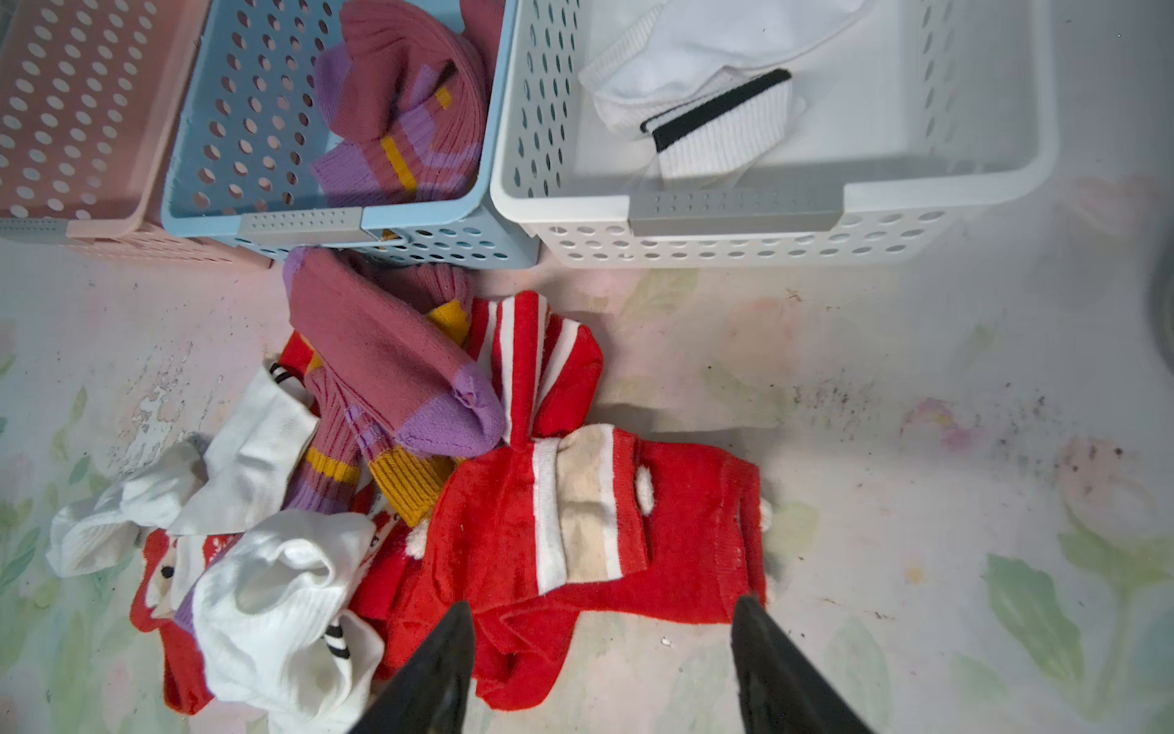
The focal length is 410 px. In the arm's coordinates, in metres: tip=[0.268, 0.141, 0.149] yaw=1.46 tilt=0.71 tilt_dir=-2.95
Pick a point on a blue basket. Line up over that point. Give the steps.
Blue basket: pixel (242, 194)
Going straight down, the gripper lands at: (656, 535)
Offset right in the image ≈ -0.265 m
Offset up in the image ≈ 0.199 m
Image right, in the arm's axes = (cos(yaw), sin(yaw)) = (cos(1.46), sin(1.46)) = (0.111, 0.994)
Image up, in the arm's axes = (-sin(yaw), cos(yaw)) = (-0.994, 0.111)
Move = offset right × image right + offset up × image up = -0.265 × (0.111, 0.994) + 0.199 × (-0.994, 0.111) = (-0.227, -0.241) m
Goal = tip + move = (0.268, 0.141) + (-0.227, -0.241) = (0.041, -0.100) m
Length of the move = √((-0.227)² + (-0.241)²) = 0.331 m
Lined up already (within 0.02 m)? 0.331 ≥ 0.02, so no
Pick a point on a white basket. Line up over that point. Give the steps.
White basket: pixel (923, 139)
Going straight down, the gripper lands at: (656, 535)
Offset right in the image ≈ 0.146 m
Offset up in the image ≈ 0.191 m
Image right, in the arm's axes = (cos(yaw), sin(yaw)) = (cos(1.46), sin(1.46)) = (0.111, 0.994)
Image up, in the arm's axes = (-sin(yaw), cos(yaw)) = (-0.994, 0.111)
Move = offset right × image right + offset up × image up = 0.146 × (0.111, 0.994) + 0.191 × (-0.994, 0.111) = (-0.174, 0.166) m
Goal = tip + move = (0.268, 0.141) + (-0.174, 0.166) = (0.094, 0.307) m
Length of the move = √((-0.174)² + 0.166²) = 0.240 m
Lined up already (within 0.02 m)? 0.240 ≥ 0.02, so no
